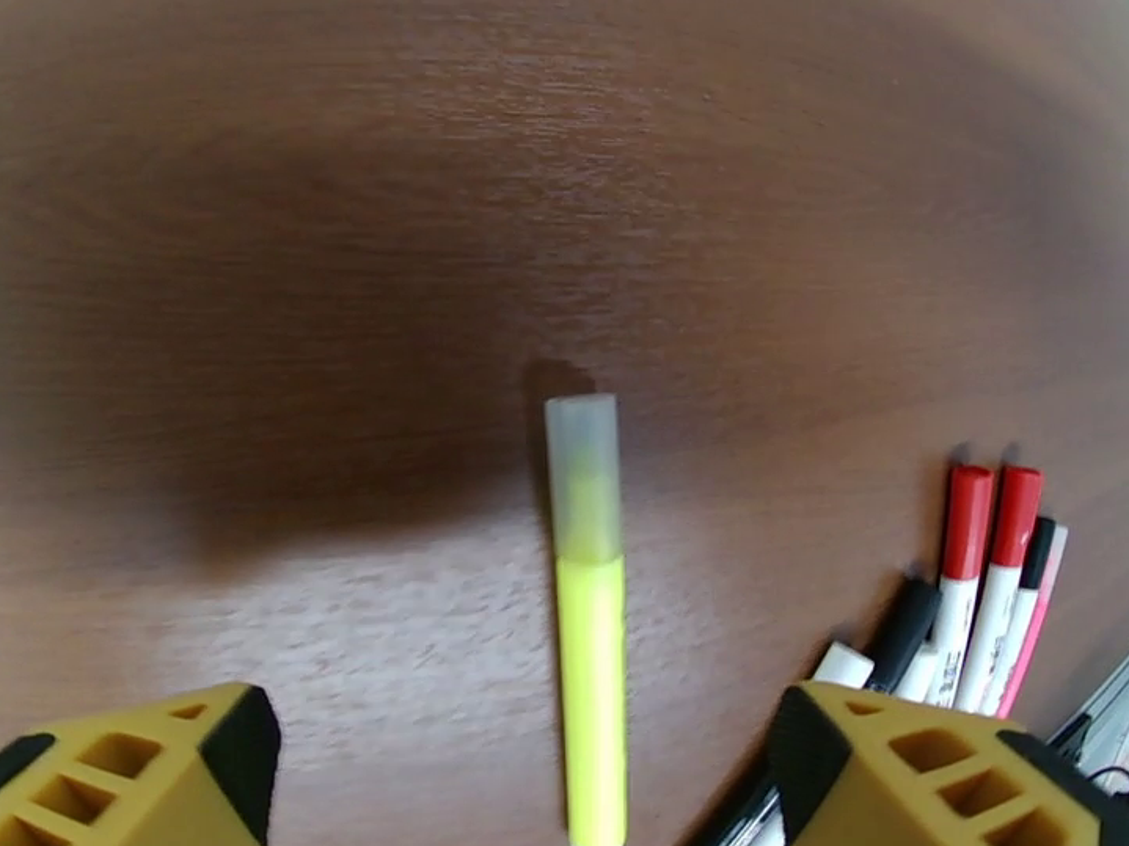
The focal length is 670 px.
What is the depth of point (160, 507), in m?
0.123
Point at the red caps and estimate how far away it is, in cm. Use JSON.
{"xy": [968, 501], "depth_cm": 18.0}
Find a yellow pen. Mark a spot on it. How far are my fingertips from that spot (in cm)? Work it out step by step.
Where the fingertips would meet: pixel (548, 719), depth ≈ 9.0 cm
Yellow pen: pixel (591, 650), depth ≈ 14.5 cm
Ahead = object depth - fingertip depth = 14.5 - 9.0 = 5.5 cm
Right of the fingertips ≈ 1.1 cm
Down from the fingertips ≈ 1.1 cm
Total distance = √(ahead² + right² + down²) = √(5.5² + 1.1² + 1.1²) = 5.7 cm
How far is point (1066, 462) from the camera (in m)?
0.221
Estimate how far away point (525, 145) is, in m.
0.139
